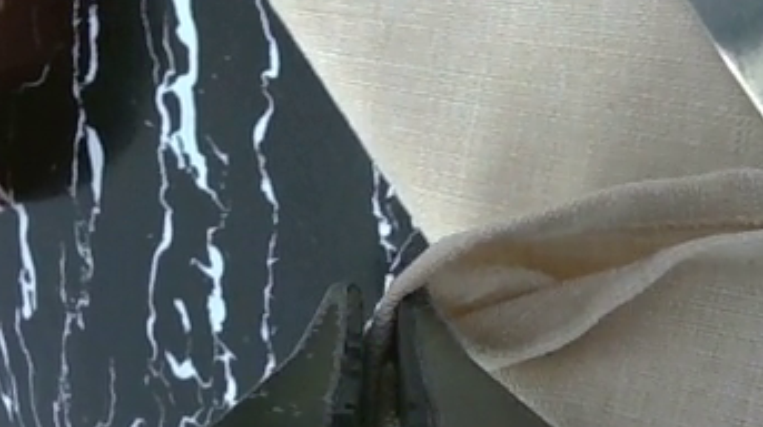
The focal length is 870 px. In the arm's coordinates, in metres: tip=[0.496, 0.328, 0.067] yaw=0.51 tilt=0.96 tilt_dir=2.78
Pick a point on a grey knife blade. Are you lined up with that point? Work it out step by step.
Grey knife blade: pixel (724, 3)
Spot straight below the gripper: (541, 247)
Error right in the picture ≈ 0.037 m
Error up in the picture ≈ 0.050 m
Picture right, in the arm's axes = (cos(yaw), sin(yaw)) = (cos(0.51), sin(0.51)) = (0.873, 0.488)
Picture up, in the arm's axes = (-sin(yaw), cos(yaw)) = (-0.488, 0.873)
Move = error right × picture right + error up × picture up = 0.037 × (0.873, 0.488) + 0.050 × (-0.488, 0.873) = (0.008, 0.062) m
Target = tip + move = (0.496, 0.328) + (0.008, 0.062) = (0.504, 0.390) m
Distance to move = √(0.008² + 0.062²) = 0.063 m
Lined up (within 0.02 m)? 0.063 ≥ 0.02, so no
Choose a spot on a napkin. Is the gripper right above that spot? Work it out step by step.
Napkin: pixel (608, 259)
Spot straight below the gripper: (541, 247)
Error right in the picture ≈ 0.025 m
Error up in the picture ≈ 0.006 m
Picture right, in the arm's axes = (cos(yaw), sin(yaw)) = (cos(0.51), sin(0.51)) = (0.873, 0.488)
Picture up, in the arm's axes = (-sin(yaw), cos(yaw)) = (-0.488, 0.873)
Move = error right × picture right + error up × picture up = 0.025 × (0.873, 0.488) + 0.006 × (-0.488, 0.873) = (0.019, 0.017) m
Target = tip + move = (0.496, 0.328) + (0.019, 0.017) = (0.515, 0.345) m
Distance to move = √(0.019² + 0.017²) = 0.025 m
Lined up (within 0.02 m)? 0.025 ≥ 0.02, so no
